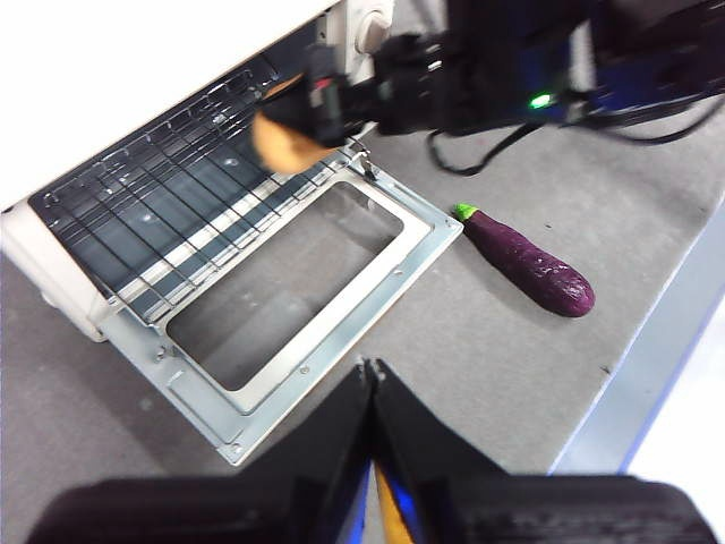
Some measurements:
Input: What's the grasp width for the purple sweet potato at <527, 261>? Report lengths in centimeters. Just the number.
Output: 4.3
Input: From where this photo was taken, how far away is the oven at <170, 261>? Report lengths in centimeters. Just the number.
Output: 45.3
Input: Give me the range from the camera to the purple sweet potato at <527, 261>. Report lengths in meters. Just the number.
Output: 0.491
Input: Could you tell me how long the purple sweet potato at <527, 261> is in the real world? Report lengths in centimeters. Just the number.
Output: 14.7
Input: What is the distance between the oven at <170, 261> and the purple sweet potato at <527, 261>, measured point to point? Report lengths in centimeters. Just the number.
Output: 32.7
